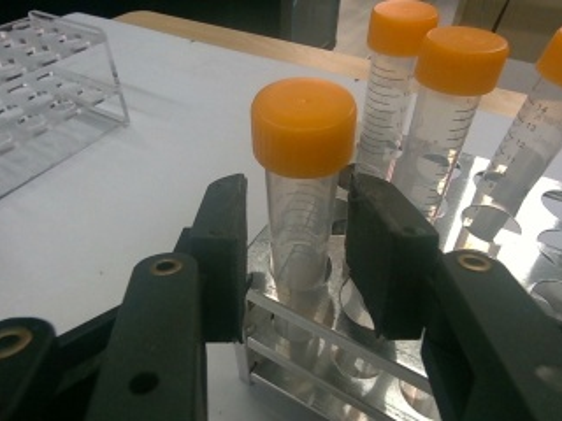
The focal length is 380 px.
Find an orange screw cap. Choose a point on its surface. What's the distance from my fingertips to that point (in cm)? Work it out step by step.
Where the fingertips would meet: pixel (300, 232), depth ≈ 11.2 cm
Orange screw cap: pixel (462, 57), depth ≈ 9.4 cm
Forward = object depth - fingertip depth = 9.4 - 11.2 = -1.8 cm
Right of the fingertips ≈ 3.9 cm
Down from the fingertips ≈ -4.4 cm
Total distance = sqrt(forward^2 + right^2 + down^2) = sqrt((-1.8)^2 + 3.9^2 + (-4.4)^2) = 6.1 cm
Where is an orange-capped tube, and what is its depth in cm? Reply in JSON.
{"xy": [302, 113], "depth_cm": 7.1}
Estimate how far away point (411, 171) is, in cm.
12.4
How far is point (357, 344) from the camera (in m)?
0.097
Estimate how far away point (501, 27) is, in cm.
121.7
